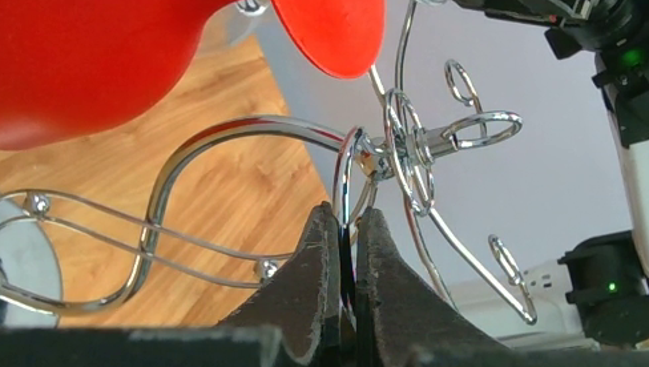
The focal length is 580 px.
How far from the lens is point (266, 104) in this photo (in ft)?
2.77

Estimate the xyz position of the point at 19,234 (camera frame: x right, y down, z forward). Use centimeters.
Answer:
(-21.4, 3.5, 41.7)

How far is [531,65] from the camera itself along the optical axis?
2.637 ft

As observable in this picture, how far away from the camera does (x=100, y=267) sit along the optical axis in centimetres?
49.6

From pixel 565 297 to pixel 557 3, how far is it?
14.31 inches

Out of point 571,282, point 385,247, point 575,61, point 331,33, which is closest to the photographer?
point 385,247

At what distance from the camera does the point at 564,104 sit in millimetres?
808

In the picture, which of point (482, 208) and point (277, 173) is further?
point (482, 208)

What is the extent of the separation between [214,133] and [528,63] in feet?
2.17

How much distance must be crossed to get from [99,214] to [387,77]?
503 millimetres

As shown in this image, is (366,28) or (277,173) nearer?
(366,28)

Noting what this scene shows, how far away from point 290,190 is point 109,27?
25.51 inches

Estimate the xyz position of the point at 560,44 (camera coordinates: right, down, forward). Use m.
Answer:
(0.167, -0.098, 0.392)

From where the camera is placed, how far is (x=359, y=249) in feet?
0.37

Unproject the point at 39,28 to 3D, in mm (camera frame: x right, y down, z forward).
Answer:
(-96, -52, 195)

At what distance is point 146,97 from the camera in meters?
0.21

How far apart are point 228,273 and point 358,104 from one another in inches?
14.56

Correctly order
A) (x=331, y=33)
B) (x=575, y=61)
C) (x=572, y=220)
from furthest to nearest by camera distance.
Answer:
(x=572, y=220), (x=575, y=61), (x=331, y=33)

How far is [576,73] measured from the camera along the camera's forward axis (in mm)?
788

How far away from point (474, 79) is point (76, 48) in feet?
2.35

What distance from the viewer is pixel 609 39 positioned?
14.35 inches

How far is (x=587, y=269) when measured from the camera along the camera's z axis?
56.2 cm

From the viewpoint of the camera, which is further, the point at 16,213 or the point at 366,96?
the point at 366,96
